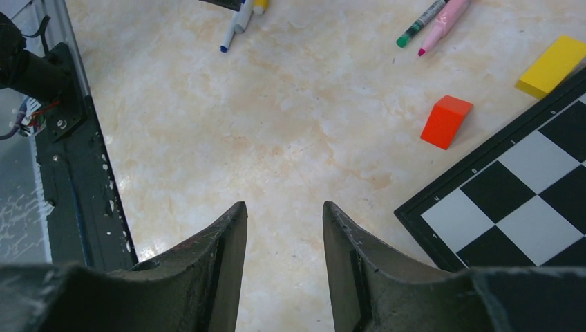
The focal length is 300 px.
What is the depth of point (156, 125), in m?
0.398
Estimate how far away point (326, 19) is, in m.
0.348
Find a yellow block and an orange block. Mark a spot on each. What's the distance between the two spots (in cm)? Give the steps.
Yellow block: at (553, 66), depth ≈ 24.0 cm
Orange block: at (446, 121), depth ≈ 25.2 cm
Difference across the image ≈ 9.2 cm
Depth difference = 25.2 - 24.0 = 1.2 cm
Total distance = √(difference across the image² + depth difference²) = √(9.2² + 1.2²) = 9.3 cm
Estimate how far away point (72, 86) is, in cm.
47.5
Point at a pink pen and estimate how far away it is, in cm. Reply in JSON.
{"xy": [443, 21], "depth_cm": 27.9}
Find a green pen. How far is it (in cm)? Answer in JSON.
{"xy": [419, 23], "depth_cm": 29.6}
